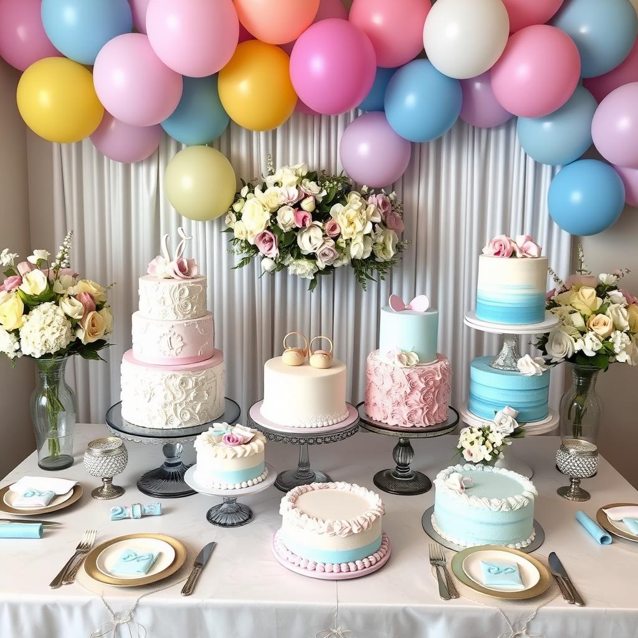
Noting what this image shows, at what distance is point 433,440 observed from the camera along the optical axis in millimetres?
2576

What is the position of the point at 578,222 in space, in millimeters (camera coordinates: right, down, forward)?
(897, -335, 2271)

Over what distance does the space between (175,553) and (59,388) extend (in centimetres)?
85

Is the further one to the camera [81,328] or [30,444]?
[30,444]

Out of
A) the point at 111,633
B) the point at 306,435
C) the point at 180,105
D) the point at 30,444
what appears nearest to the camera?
the point at 111,633

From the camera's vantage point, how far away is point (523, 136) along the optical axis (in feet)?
7.54

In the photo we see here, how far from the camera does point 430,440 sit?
101 inches

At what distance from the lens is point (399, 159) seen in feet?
7.63

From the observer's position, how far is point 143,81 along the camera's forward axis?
205cm

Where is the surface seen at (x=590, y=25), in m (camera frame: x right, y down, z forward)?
(0.87, -0.93, 2.09)

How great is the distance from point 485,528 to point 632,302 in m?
1.02

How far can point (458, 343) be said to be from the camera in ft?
8.77

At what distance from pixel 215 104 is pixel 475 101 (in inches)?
35.7

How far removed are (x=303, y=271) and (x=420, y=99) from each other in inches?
27.3

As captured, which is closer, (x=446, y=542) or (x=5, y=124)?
(x=446, y=542)

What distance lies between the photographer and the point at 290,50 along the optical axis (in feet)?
7.59

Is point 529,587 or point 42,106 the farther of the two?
point 42,106

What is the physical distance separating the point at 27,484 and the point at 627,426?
2.30 m

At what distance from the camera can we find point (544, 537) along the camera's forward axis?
1.81m

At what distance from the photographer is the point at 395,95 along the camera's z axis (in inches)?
86.6

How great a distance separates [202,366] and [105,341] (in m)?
0.44

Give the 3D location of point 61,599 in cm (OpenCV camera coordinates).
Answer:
(-59, 65, 151)

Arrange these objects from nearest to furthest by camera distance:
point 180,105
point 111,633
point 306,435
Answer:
point 111,633, point 306,435, point 180,105
